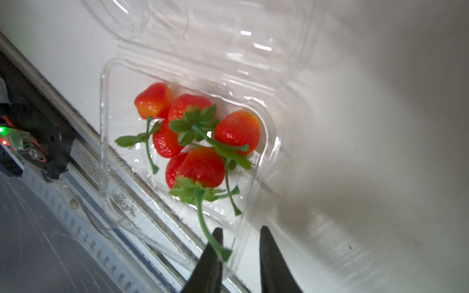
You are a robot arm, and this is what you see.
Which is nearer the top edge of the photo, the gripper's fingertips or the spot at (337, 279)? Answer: the gripper's fingertips
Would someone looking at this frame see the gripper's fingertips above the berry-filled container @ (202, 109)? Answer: no
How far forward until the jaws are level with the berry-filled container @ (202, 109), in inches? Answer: 1.2in
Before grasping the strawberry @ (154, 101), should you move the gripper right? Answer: no
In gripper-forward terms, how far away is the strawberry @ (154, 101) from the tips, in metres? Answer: 0.037m
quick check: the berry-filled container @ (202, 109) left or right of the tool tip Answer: left
